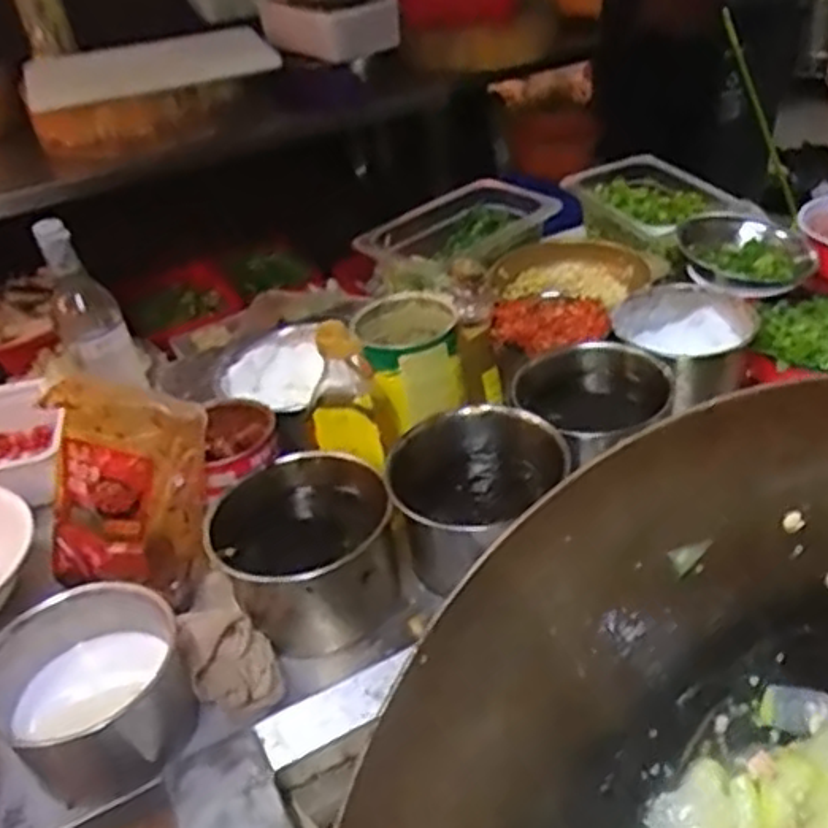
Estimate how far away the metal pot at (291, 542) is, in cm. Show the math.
Opposite edges: (305, 451), (305, 658)
Real span ~ 17.9 cm
Span in the image = 658 - 451 = 207 px
Focal length ~ 890 px
Distance from the camera = focal length * real span / span in the image = 890 * 17.9 / 207 = 77.0 cm
